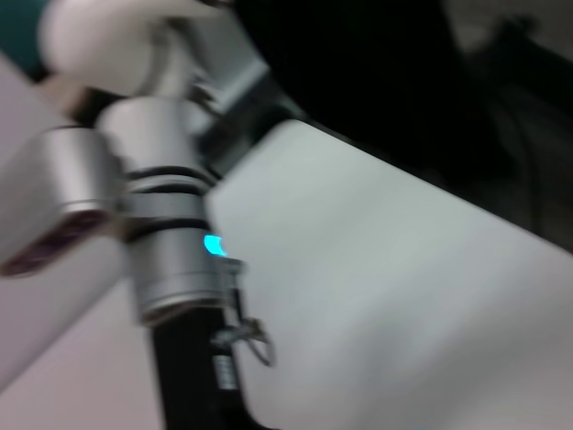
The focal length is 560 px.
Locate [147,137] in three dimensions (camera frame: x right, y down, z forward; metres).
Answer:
(-0.081, -0.045, 0.327)

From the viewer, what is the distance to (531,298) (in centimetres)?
38.4

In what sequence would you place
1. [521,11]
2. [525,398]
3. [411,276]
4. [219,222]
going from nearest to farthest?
[525,398], [411,276], [219,222], [521,11]

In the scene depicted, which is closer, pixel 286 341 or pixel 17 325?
pixel 286 341

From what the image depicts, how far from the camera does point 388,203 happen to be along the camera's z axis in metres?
0.507

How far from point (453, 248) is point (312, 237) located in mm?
139

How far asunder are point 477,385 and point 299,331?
15.3cm

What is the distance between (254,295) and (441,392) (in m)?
0.203

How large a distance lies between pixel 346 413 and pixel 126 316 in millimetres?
296

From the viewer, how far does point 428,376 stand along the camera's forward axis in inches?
15.29

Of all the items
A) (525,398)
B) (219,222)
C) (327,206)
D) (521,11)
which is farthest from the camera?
(521,11)

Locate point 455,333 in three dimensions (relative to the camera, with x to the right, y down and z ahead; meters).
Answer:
(0.119, 0.084, 0.397)

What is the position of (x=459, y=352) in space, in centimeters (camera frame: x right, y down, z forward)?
(11.9, 9.5, 38.7)

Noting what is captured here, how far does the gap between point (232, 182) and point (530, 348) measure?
0.387 m

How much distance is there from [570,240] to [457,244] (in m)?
0.754

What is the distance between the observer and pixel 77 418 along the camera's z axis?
0.543 m

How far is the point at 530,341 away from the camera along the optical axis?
14.47 inches

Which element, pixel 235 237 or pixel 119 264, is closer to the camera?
pixel 235 237

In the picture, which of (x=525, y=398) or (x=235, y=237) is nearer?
(x=525, y=398)

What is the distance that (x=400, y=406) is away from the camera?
1.264ft

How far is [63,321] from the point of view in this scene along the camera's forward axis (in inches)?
26.00

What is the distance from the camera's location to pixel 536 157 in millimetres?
1225

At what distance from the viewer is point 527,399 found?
0.347 meters
